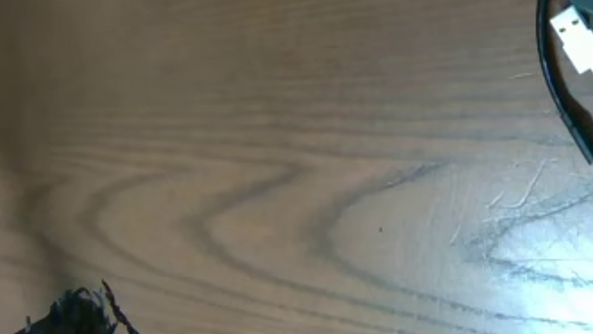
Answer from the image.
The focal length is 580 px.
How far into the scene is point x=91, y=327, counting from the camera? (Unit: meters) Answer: 0.100 m
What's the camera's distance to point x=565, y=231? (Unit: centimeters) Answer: 25.0 cm
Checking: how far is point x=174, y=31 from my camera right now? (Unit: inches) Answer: 14.5 in
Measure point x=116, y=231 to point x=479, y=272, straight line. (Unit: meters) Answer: 0.272 m
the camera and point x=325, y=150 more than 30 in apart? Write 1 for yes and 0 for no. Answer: 0
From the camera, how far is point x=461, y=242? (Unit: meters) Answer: 0.282 m
